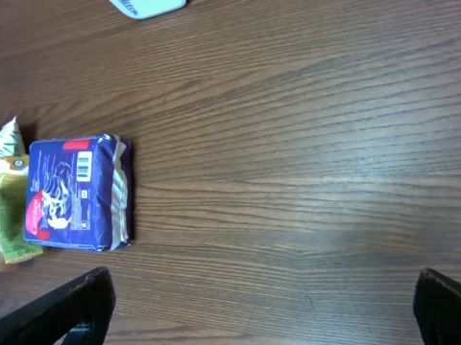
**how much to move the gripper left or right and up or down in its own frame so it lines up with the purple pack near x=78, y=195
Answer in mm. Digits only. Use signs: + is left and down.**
[209, 100]

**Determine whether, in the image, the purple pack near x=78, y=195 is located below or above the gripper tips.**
above

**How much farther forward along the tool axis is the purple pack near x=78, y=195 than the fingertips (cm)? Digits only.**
23

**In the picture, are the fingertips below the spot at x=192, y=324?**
no

